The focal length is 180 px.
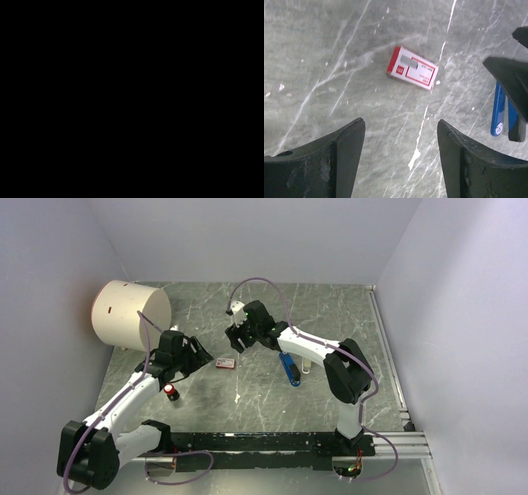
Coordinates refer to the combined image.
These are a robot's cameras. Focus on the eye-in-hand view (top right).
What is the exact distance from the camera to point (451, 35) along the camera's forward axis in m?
0.272

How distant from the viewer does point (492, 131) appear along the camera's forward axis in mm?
388

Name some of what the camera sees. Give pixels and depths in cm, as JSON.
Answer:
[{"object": "blue stapler", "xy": [498, 112], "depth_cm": 37.3}, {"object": "red-and-white box", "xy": [413, 68], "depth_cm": 23.5}]

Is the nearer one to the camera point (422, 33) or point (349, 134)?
point (349, 134)

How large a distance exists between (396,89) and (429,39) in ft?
0.285

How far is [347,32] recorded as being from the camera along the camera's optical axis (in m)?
0.201

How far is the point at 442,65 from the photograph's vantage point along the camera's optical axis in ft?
0.910

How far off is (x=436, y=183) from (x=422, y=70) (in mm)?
230

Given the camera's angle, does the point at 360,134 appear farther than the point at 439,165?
No

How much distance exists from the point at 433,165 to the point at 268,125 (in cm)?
25.7

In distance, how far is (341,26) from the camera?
7.72 inches

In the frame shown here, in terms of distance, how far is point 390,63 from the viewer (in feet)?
0.751

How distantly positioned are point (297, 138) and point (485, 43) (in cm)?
32.9

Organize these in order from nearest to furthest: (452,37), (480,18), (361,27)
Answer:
(361,27), (452,37), (480,18)

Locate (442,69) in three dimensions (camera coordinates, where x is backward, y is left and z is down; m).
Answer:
(-0.280, -0.075, -0.046)

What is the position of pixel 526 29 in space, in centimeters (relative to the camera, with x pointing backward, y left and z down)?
(-20.0, -15.5, -8.3)

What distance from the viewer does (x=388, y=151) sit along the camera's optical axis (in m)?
0.266

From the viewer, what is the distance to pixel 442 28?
260 mm
